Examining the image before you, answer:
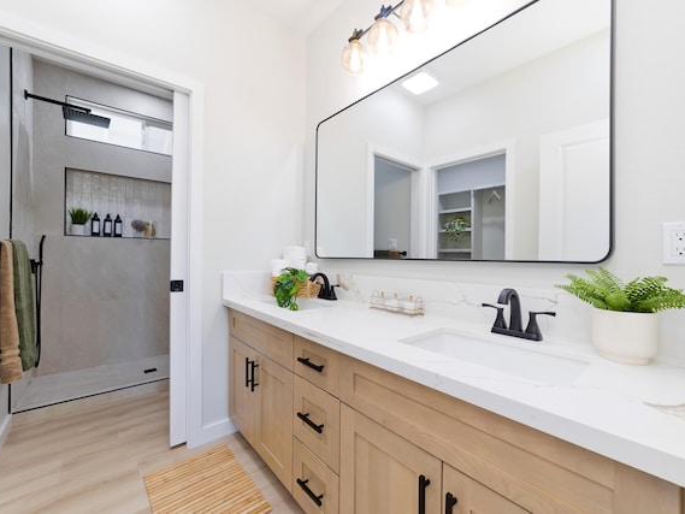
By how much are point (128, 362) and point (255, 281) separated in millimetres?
1793

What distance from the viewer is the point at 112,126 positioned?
2887 millimetres

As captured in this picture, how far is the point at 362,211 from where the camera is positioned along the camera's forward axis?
180cm

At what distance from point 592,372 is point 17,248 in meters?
2.61

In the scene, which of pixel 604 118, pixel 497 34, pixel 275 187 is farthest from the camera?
pixel 275 187

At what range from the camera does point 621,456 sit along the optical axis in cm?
45

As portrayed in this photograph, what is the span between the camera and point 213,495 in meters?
1.40

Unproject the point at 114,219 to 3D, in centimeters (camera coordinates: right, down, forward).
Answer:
(-214, -35, 295)

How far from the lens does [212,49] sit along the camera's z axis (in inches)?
72.8

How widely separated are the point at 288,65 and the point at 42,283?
103 inches

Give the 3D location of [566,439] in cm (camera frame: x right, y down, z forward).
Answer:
(38, 31, 51)

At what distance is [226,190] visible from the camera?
190 centimetres

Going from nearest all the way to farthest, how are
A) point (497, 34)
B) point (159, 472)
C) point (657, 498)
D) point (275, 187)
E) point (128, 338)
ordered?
point (657, 498) → point (497, 34) → point (159, 472) → point (275, 187) → point (128, 338)

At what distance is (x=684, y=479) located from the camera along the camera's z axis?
0.40 meters

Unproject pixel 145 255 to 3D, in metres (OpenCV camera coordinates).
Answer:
(-1.90, -0.01, 3.00)

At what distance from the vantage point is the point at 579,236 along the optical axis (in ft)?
3.23

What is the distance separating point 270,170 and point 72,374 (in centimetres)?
236

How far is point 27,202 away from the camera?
242 cm

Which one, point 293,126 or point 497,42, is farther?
point 293,126

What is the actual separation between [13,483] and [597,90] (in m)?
2.87

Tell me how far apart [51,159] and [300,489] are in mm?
3177

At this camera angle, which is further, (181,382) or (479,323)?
(181,382)

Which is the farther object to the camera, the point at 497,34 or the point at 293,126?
the point at 293,126
